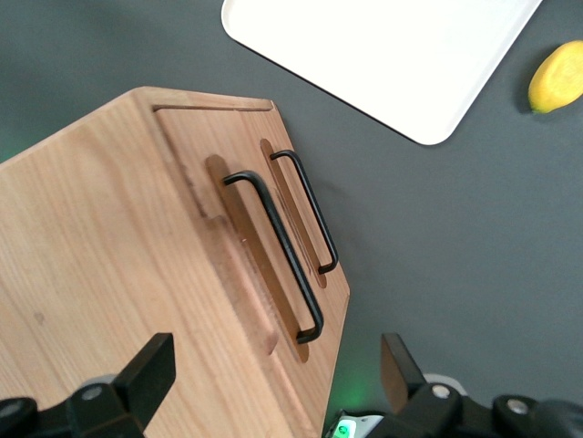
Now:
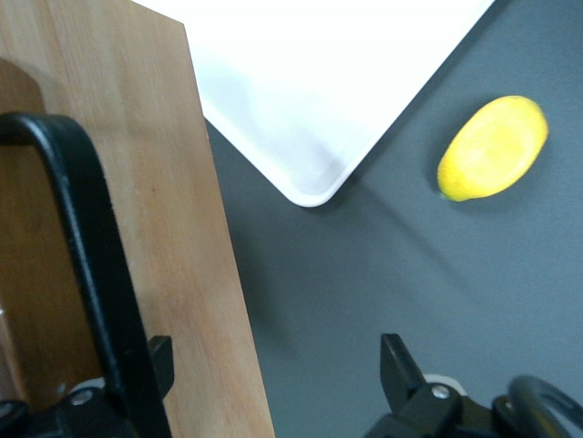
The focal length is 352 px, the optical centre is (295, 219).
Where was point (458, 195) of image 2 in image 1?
[548, 108]
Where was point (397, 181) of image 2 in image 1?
[494, 111]
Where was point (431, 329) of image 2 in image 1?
[529, 206]
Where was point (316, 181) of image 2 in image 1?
[435, 124]
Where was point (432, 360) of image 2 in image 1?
[532, 227]
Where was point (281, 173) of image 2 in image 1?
[406, 124]
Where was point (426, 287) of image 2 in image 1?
[522, 178]
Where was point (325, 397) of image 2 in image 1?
[455, 280]
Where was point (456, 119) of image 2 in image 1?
[532, 63]
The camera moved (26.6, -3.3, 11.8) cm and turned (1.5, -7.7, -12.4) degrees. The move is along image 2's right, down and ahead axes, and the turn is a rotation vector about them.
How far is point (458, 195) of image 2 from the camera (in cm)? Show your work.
In image 1: (548, 108)
Lens distortion: small
With the camera's turn undone = (548, 108) rotated by (-1.5, 7.7, 12.4) degrees = (646, 174)
Shift in x = 646 - 458 = 188 px
Pixels from centre = 646 - 295 = 351 px
Depth = (focal length * move right - pixels from centre * move ahead) / shift = (352 * 26.6 - 351 * 11.8) / 188 = (9363.2 - 4141.8) / 188 = 5221.4 / 188 = 27.8 cm
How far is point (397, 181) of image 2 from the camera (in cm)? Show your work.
In image 1: (494, 111)
Lens distortion: small
With the camera's turn undone = (494, 111) rotated by (-1.5, 7.7, 12.4) degrees = (580, 166)
Shift in x = 580 - 397 = 183 px
Pixels from centre = 580 - 295 = 285 px
Depth = (focal length * move right - pixels from centre * move ahead) / shift = (352 * 26.6 - 285 * 11.8) / 183 = (9363.2 - 3363) / 183 = 6000.2 / 183 = 32.8 cm
